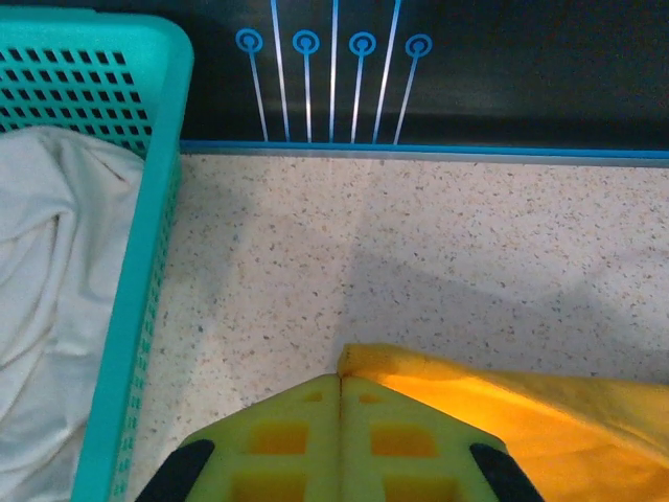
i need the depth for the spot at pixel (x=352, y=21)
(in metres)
0.248
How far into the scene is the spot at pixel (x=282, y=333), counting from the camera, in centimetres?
27.3
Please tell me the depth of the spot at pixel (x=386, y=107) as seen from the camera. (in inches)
12.4
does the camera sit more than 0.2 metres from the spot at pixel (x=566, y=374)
Yep
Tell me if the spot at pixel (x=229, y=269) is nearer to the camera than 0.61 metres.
Yep
